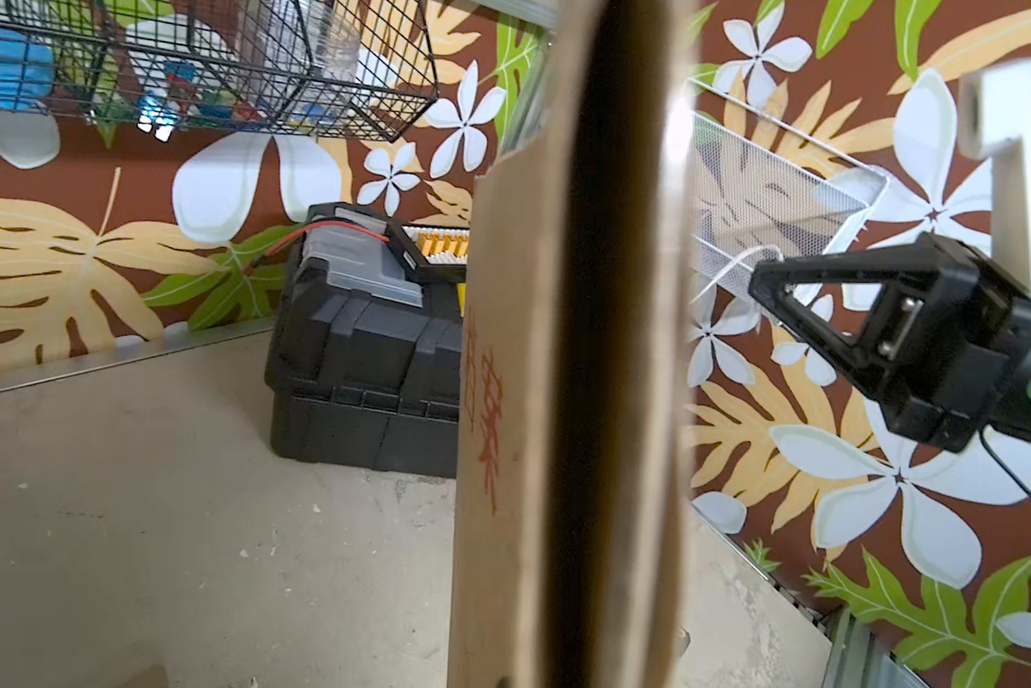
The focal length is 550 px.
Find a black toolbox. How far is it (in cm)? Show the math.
Position in the image: (365, 341)
Opposite edges: (355, 465), (379, 240)
Apparent size = sqrt((379 - 355)**2 + (465 - 240)**2) = 226 px
Physical size ~ 20.5 cm
Depth = focal length * physical size / apparent size = 550 * 20.5 / 226 = 49.9 cm
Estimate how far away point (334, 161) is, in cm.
63.1
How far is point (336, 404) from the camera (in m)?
0.480
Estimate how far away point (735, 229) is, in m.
0.691
